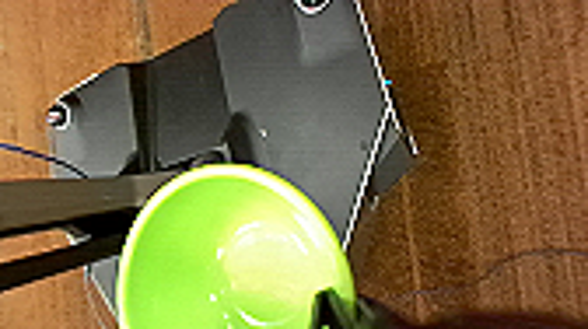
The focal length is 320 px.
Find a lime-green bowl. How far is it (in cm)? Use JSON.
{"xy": [232, 264], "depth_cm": 18.1}
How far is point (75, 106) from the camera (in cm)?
60.9
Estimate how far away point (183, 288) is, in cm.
15.3
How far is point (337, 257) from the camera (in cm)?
15.6
